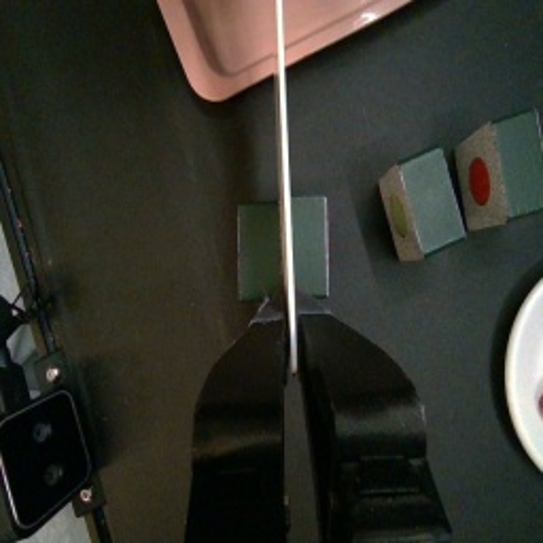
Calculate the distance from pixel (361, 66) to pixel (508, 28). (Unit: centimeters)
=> 11.5 centimetres
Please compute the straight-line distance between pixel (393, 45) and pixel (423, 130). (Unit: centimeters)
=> 5.6 centimetres
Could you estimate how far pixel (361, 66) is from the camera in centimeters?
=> 26.4 centimetres
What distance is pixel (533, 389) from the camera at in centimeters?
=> 24.5 centimetres
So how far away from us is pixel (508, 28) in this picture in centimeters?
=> 25.8 centimetres
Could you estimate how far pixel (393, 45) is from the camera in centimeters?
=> 26.2 centimetres
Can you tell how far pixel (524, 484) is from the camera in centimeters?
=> 25.0 centimetres
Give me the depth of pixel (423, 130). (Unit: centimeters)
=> 25.9 centimetres
